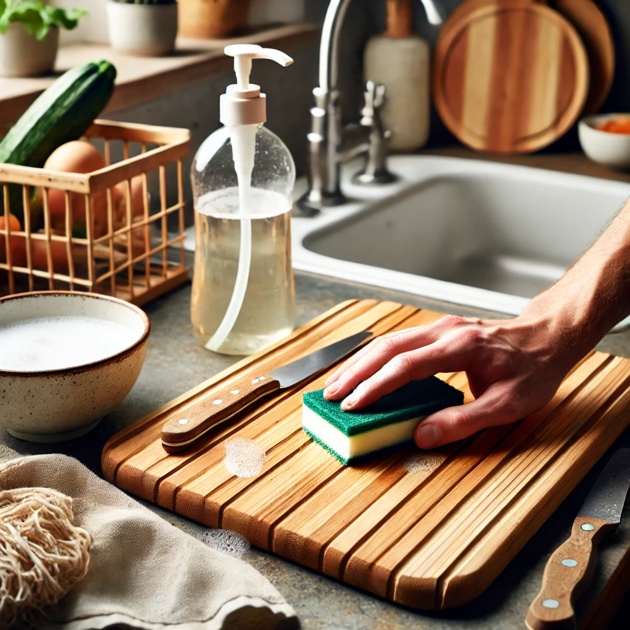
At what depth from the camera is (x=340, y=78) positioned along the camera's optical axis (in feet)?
6.22

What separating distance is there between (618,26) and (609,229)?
0.94 m

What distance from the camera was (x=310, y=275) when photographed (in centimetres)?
126

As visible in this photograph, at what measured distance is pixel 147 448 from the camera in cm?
80

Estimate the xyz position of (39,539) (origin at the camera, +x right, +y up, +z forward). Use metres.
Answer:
(-0.19, -0.16, 0.62)

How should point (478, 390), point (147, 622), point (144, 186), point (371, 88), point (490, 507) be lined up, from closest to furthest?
point (147, 622) < point (490, 507) < point (478, 390) < point (144, 186) < point (371, 88)

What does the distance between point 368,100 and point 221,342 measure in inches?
31.1

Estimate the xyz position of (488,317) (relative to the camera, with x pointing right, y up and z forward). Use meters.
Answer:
(0.22, 0.00, 1.13)

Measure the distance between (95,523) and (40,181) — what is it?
45 cm

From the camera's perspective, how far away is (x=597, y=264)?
0.92 m

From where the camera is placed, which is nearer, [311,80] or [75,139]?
[75,139]

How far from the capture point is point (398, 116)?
6.05 ft

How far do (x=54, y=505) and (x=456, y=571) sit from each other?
296 millimetres

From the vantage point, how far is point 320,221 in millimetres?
1489

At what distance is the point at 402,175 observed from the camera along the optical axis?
1.74 m

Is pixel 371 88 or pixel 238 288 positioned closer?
pixel 238 288

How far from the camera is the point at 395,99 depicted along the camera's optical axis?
1839 mm

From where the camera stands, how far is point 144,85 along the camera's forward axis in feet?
4.62

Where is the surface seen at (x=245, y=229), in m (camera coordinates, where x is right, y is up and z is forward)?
(-0.08, 0.09, 0.97)

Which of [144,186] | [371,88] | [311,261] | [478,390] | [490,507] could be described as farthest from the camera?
[371,88]

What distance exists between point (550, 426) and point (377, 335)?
0.82ft

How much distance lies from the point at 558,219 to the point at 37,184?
107 centimetres

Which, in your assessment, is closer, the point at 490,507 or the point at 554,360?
the point at 490,507
